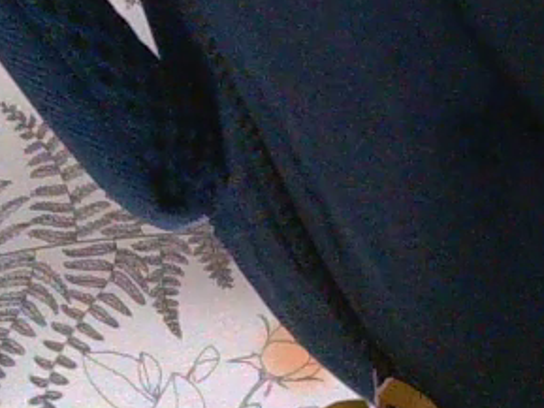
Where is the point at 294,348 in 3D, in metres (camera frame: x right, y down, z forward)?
(0.006, 0.038, 0.198)

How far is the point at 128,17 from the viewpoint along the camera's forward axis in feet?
0.75

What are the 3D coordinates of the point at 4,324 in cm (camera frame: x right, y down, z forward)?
(-7.6, 3.4, 22.4)

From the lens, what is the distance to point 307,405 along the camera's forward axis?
194 millimetres

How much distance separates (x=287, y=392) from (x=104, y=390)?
0.170 feet

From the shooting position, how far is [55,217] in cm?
22.5

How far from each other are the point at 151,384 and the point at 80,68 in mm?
133

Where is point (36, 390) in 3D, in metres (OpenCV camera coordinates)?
(-0.065, 0.052, 0.217)

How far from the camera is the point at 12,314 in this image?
0.22 metres

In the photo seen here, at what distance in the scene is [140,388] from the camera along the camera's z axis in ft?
0.69

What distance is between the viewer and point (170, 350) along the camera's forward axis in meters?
0.21

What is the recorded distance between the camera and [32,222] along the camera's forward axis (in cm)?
22.6

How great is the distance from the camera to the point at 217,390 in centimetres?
20.2

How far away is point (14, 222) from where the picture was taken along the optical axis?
0.23m
